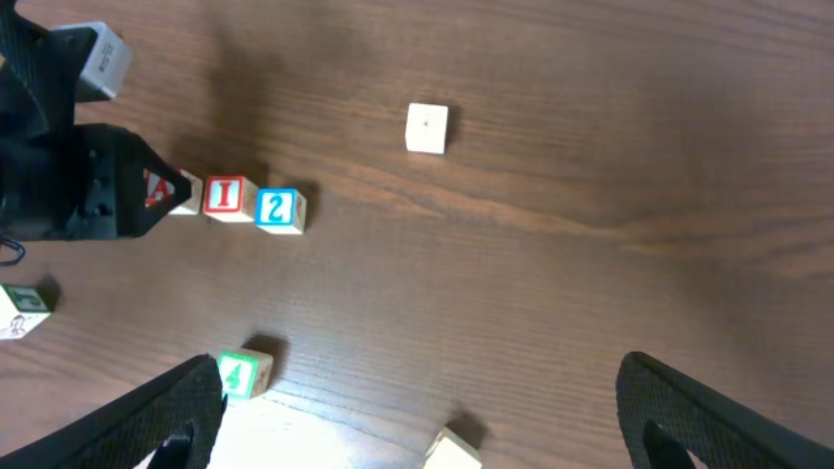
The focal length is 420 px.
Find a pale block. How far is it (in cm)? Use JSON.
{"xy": [24, 310], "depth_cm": 32.0}
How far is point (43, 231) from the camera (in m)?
0.232
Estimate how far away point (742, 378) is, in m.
0.308
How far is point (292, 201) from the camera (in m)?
0.320
